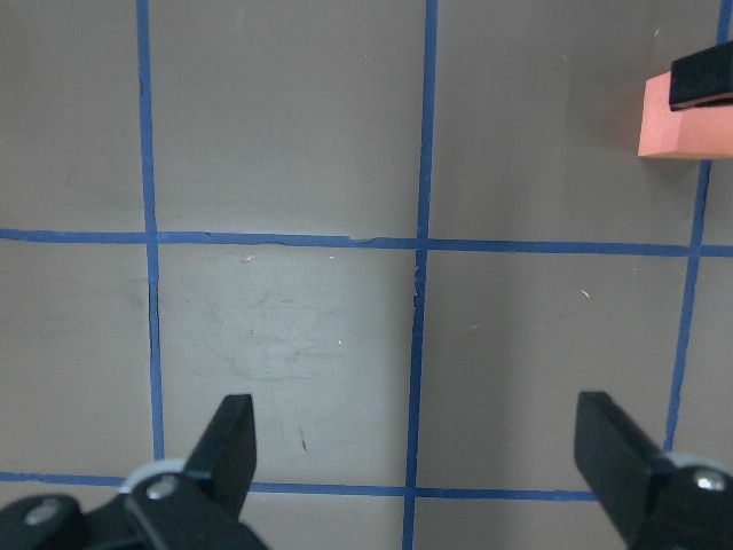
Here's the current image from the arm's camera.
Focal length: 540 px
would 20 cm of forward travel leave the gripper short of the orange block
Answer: yes
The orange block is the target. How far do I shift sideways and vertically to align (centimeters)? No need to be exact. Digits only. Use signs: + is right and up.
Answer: (+22, +9)
